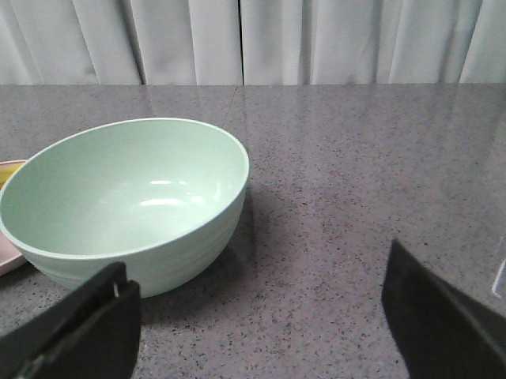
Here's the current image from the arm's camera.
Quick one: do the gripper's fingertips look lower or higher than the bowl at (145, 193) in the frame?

lower

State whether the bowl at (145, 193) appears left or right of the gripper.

left

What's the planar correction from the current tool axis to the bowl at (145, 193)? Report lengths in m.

left by 0.116 and down by 0.086

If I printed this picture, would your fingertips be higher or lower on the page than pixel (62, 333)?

higher

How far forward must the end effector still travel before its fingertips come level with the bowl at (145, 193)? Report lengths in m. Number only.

0.282

